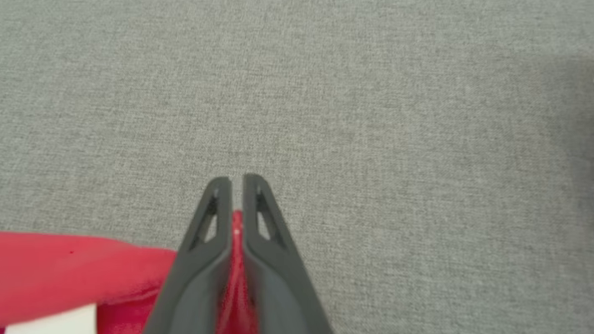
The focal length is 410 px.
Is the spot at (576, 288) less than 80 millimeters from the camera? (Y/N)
N.

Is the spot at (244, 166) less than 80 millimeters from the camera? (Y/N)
N.

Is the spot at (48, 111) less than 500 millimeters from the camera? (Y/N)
Y.

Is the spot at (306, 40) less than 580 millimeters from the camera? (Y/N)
Y.

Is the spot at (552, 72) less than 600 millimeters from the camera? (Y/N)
Y.

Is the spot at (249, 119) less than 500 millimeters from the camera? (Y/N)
Y.

